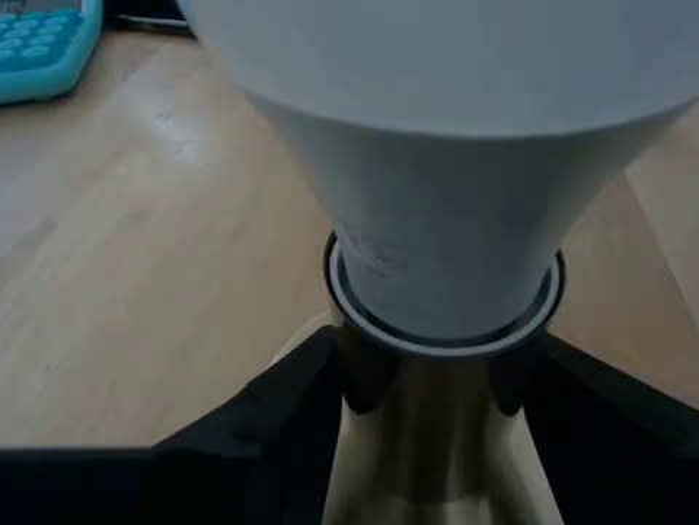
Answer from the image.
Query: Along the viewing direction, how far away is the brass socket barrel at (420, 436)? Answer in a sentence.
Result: The range from the camera to the brass socket barrel at (420, 436) is 9.1cm.
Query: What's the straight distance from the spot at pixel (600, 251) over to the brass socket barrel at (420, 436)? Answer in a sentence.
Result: The real-world distance between the spot at pixel (600, 251) and the brass socket barrel at (420, 436) is approximately 13.3cm.
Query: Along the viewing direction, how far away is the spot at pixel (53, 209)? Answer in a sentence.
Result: The depth of the spot at pixel (53, 209) is 23.3cm.
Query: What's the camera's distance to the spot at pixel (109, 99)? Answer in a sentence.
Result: The photo places the spot at pixel (109, 99) at a depth of 31.1cm.
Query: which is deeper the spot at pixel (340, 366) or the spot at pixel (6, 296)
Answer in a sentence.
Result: For the spot at pixel (340, 366) versus the spot at pixel (6, 296), the deeper object is the spot at pixel (6, 296).
